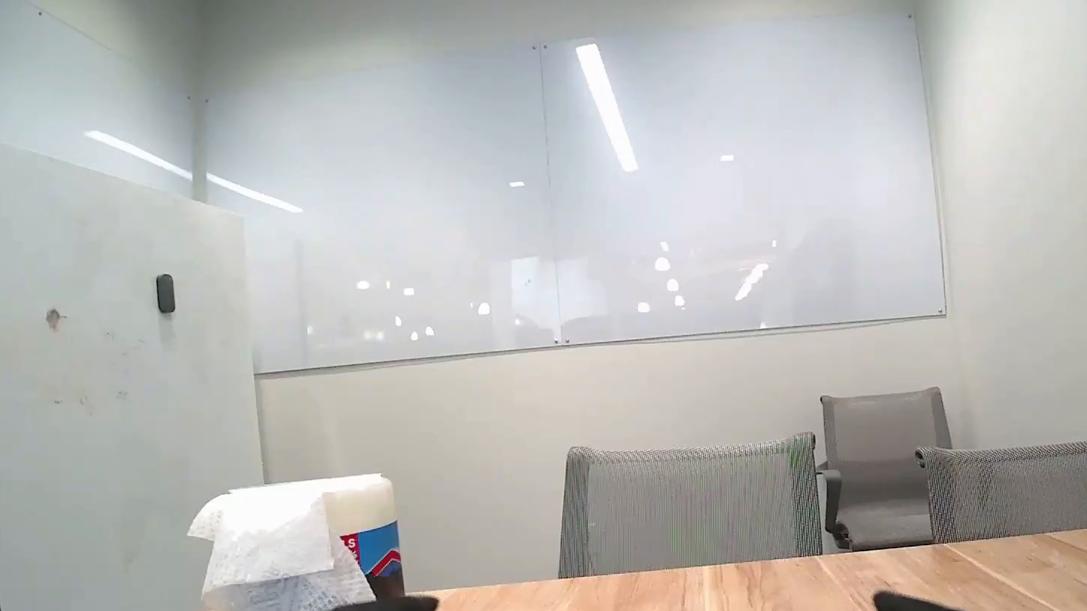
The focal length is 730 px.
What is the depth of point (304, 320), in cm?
290.0
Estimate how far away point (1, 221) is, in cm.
162.6
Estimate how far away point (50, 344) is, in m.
1.79
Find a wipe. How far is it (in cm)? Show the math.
Location: (276, 568)
Edge pixels: (208, 566), (344, 542)
Apparent span = √((344 - 208)² + (566 - 542)²) = 138 px
Physical span ≈ 7.7 cm
Depth = focal length · physical span / apparent span = 730 · 7.7 / 138 = 40.7 cm
